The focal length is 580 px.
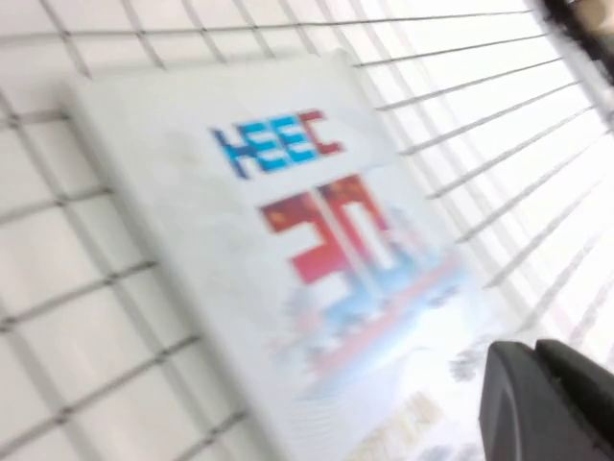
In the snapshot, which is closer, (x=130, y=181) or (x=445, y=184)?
(x=130, y=181)

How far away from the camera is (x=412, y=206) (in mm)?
496

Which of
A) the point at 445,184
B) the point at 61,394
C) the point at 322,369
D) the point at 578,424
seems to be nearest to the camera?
the point at 578,424

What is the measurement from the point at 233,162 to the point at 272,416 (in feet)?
0.523

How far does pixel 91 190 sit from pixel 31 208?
31 millimetres

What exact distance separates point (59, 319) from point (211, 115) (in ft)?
0.558

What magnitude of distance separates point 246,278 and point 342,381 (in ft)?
0.281

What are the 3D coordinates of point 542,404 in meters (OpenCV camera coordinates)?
(0.035, 0.024, 0.086)

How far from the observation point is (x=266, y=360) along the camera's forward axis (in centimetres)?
32.1

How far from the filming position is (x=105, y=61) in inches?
13.89

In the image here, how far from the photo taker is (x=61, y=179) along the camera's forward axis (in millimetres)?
296

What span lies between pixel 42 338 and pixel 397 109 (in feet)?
1.320

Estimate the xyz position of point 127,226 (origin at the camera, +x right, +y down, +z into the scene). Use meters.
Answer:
(-0.093, -0.006, 0.306)

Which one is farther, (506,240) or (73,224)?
(506,240)

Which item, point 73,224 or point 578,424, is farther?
point 73,224

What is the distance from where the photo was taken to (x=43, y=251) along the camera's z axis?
27.8cm

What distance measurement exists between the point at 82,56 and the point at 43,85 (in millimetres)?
40

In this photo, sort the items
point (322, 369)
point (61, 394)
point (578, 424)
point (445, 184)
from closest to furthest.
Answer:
point (578, 424), point (61, 394), point (322, 369), point (445, 184)

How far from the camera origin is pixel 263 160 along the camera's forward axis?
1.288ft

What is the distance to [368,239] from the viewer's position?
43.1 cm

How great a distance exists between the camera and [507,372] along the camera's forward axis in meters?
0.098

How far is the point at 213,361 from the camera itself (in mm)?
302

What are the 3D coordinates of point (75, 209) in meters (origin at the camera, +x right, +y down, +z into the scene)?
(-0.115, -0.014, 0.293)
